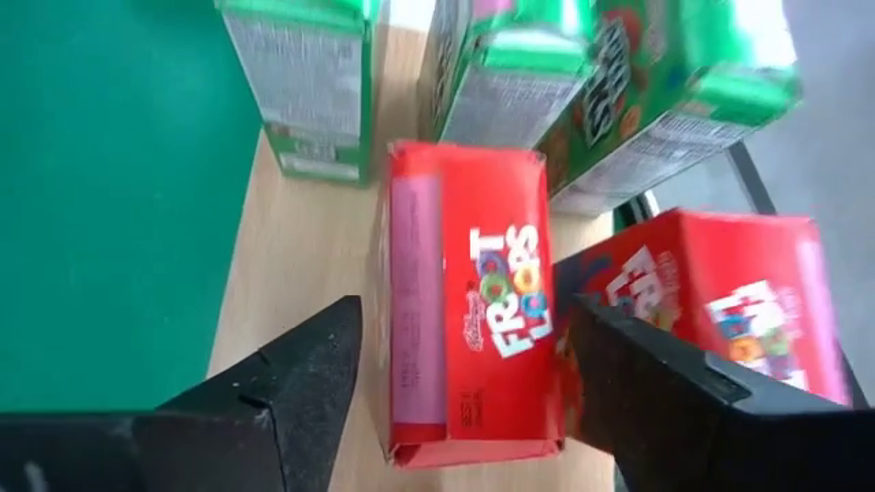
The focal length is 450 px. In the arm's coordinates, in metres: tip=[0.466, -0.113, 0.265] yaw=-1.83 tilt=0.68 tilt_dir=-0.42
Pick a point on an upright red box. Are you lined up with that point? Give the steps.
Upright red box: pixel (470, 315)
Spot straight below the gripper: (476, 318)
Gap right in the picture ≈ -0.004 m
Gap up in the picture ≈ -0.001 m
Picture right, in the arm's axes = (cos(yaw), sin(yaw)) = (cos(-1.83), sin(-1.83)) = (-0.256, -0.967)
Picture up, in the arm's axes = (-sin(yaw), cos(yaw)) = (0.967, -0.256)
Move = gap right * picture right + gap up * picture up = -0.004 * (-0.256, -0.967) + (-0.001) * (0.967, -0.256) = (0.000, 0.004) m
New position = tip + move = (0.466, -0.113) + (0.000, 0.004) = (0.466, -0.109) m
Length of the move = sqrt(0.000^2 + 0.004^2) = 0.004 m
Lined up (within 0.02 m)? 0.004 < 0.02, so yes
